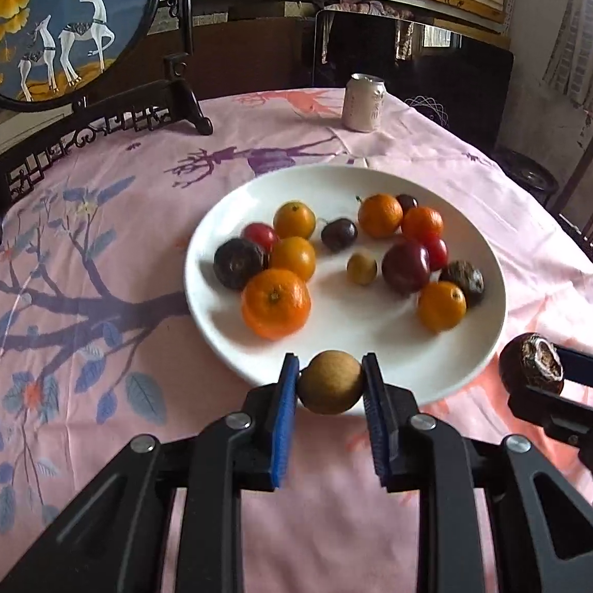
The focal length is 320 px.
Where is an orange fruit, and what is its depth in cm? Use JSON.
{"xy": [275, 296], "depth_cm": 19.1}
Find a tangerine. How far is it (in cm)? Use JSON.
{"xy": [378, 215], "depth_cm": 26.7}
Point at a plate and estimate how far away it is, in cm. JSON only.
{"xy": [355, 320], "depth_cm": 23.0}
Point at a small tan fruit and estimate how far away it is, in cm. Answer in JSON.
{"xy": [329, 385], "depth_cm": 10.6}
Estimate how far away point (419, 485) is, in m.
0.067
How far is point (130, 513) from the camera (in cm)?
4.1
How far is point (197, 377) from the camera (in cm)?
19.2
